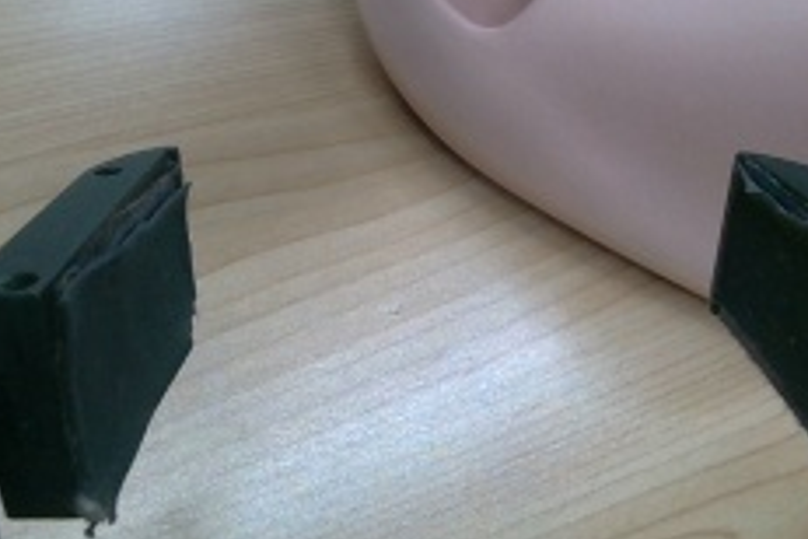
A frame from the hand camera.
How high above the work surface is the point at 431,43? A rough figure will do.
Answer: It's 27 mm up.
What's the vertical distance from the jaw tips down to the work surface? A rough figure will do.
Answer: I'd estimate 67 mm.
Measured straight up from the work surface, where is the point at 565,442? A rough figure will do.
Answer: Its height is 0 mm.
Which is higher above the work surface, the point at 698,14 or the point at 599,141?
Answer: It's the point at 698,14.
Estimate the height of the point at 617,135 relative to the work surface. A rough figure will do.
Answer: It's 31 mm up.
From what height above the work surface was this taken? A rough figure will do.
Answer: The camera is at 147 mm.
